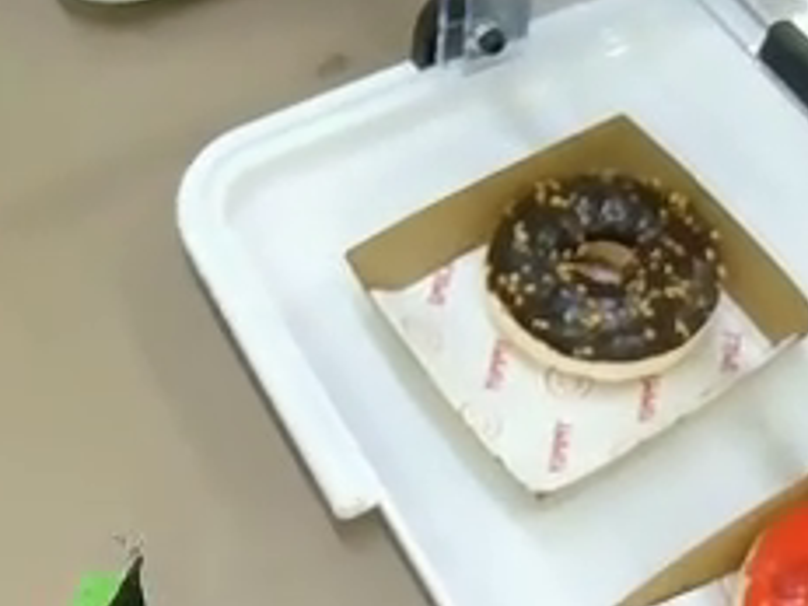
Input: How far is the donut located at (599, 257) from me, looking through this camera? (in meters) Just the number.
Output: 0.502
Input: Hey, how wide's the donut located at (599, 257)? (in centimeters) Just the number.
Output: 9.1
